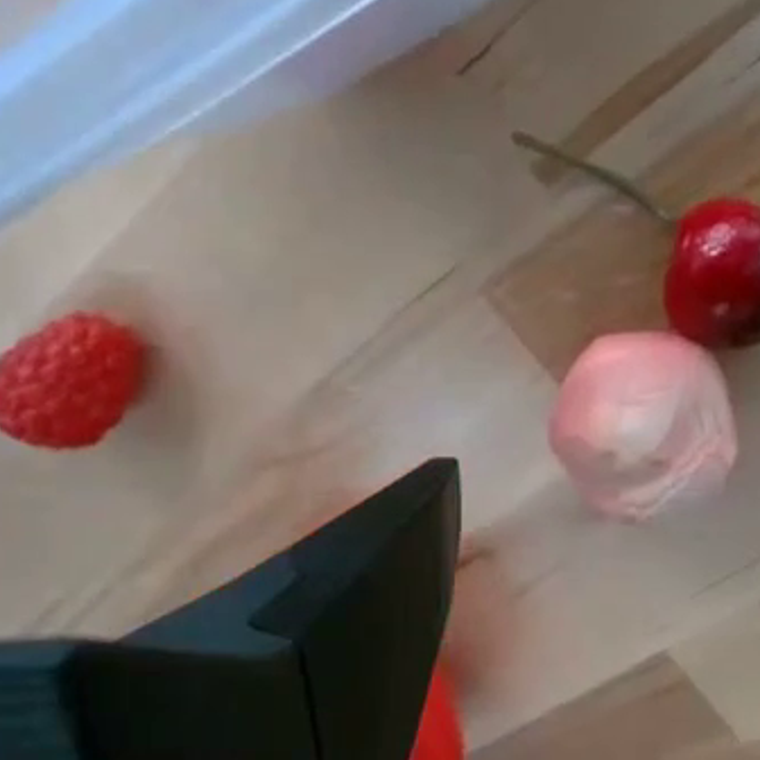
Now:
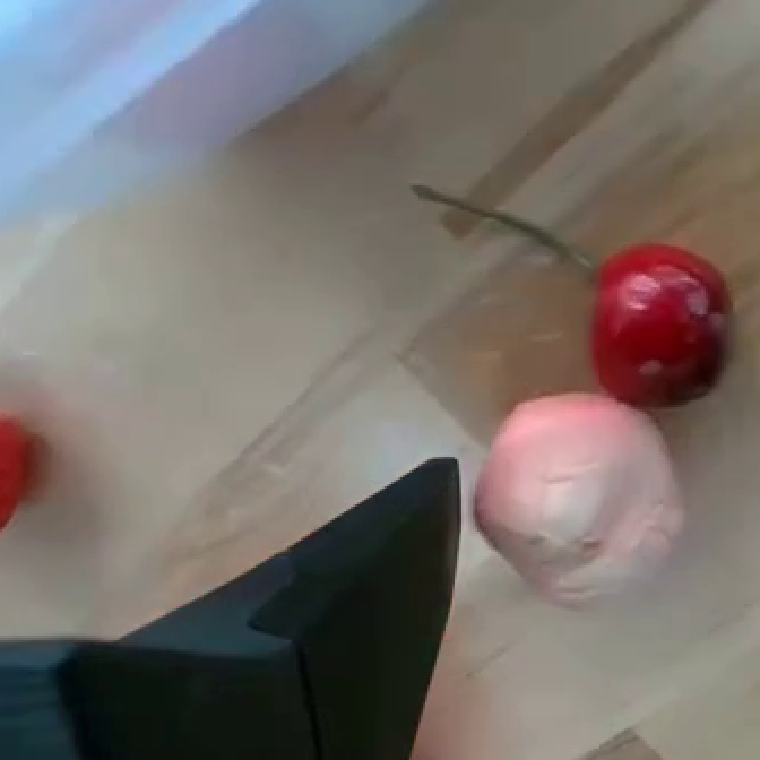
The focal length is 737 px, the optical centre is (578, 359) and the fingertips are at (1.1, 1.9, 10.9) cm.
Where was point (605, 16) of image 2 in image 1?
out of view
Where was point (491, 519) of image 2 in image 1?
[568, 435]
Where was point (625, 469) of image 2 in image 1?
[691, 399]
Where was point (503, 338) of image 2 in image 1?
[583, 278]
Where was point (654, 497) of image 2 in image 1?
[714, 427]
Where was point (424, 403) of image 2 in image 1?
[502, 336]
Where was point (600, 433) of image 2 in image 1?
[670, 366]
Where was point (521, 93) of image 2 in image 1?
[616, 53]
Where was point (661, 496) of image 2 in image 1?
[720, 427]
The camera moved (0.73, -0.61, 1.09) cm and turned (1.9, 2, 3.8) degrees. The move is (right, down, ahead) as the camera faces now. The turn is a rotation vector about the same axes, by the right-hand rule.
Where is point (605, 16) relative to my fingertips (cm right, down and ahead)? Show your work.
Match in image 1: out of view, so can't triangulate
Depth ≈ 10.5 cm
Right of the camera = (x - centre x) * depth / focal length = (605 - 578) * 10.5 / 737 = 0.4 cm
Down from the camera = (y - centre y) * depth / focal length = (16 - 359) * 10.5 / 737 = -4.9 cm
Offset = (right, down, depth) - fingertips = (0.4, -4.9, 10.5) - (1.1, 1.9, 10.9) = (-0.7, -6.8, -0.4) cm
Is that point where the fingertips would close? no
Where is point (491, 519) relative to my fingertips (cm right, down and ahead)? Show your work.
Match in image 1: (568, 435)
Lens distortion: small
Corrected for the turn = (568, 435) rotated by (-1.9, -2, -3.8) degrees = (548, 461)
Parallax in y = 461 - 519 = -58 px
Pixels from centre = 461 - 359 = 102 px
Depth = (focal length * move down - pixels from centre * move ahead) / parallax = (737 * (-0.61) - 102 * 1.09) / (-58) = (-449.57 - 111.18) / (-58) = -560.75 / (-58) = 9.7 cm
Right of the camera = (x - centre x) * depth / focal length = (491 - 578) * 9.7 / 737 = -1.1 cm
Down from the camera = (y - centre y) * depth / focal length = (519 - 359) * 9.7 / 737 = 2.1 cm
Offset = (right, down, depth) - fingertips = (-1.1, 2.1, 9.7) - (1.1, 1.9, 10.9) = (-2.2, 0.2, -1.2) cm
Is that point where the fingertips would close? maybe
